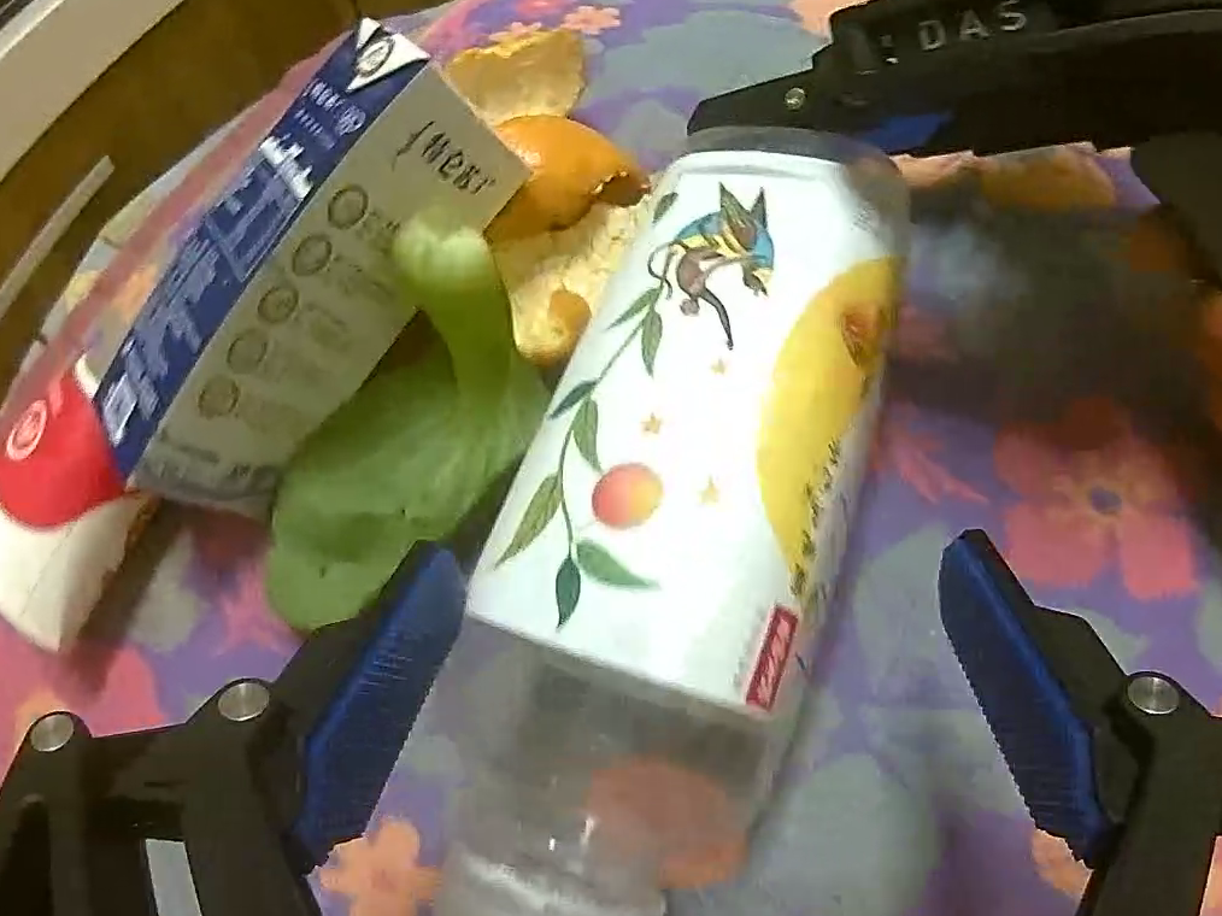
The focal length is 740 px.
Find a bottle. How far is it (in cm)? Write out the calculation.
Location: (695, 427)
Edge pixels: (506, 497), (829, 610)
Apparent size = sqrt((829 - 506)^2 + (610 - 497)^2) = 342 px
Actual size ≈ 6.3 cm
Depth = focal length * actual size / apparent size = 740 * 6.3 / 342 = 13.6 cm
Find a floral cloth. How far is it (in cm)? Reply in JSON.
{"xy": [1069, 499], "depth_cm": 17.2}
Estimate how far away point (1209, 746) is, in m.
0.061
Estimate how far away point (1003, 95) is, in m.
0.123
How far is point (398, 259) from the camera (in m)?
0.170
